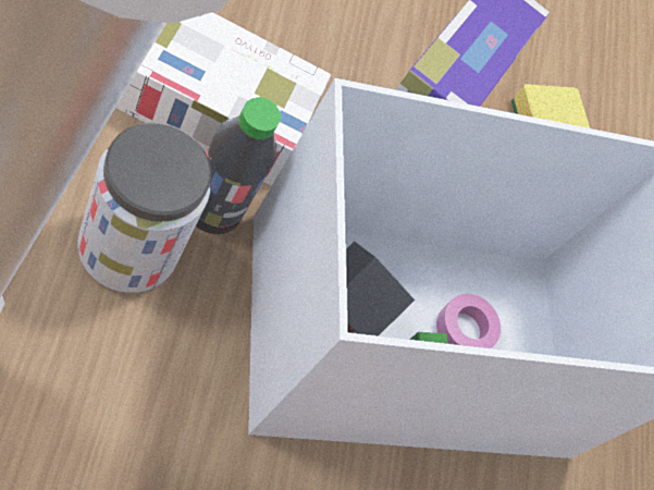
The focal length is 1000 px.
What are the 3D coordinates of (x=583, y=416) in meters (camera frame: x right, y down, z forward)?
(0.203, 0.135, 0.786)

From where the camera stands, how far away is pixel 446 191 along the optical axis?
85.6cm

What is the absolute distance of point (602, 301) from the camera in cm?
87.7

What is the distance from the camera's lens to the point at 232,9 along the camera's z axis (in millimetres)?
997

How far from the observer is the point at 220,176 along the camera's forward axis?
802 millimetres

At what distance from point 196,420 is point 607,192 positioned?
1.309ft

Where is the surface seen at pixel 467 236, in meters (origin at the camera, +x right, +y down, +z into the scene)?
(0.132, -0.008, 0.935)

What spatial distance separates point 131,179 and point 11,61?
0.38 meters

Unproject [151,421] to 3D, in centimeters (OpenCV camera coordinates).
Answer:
(-13.7, 13.8, 79.2)

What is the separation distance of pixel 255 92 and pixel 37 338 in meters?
0.28

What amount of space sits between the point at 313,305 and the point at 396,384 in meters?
0.08

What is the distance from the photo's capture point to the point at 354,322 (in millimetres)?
805

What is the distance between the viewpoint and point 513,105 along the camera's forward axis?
1.06 meters

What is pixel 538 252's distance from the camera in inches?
38.05

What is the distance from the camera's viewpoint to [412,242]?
943 mm

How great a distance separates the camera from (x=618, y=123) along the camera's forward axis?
1.11 metres
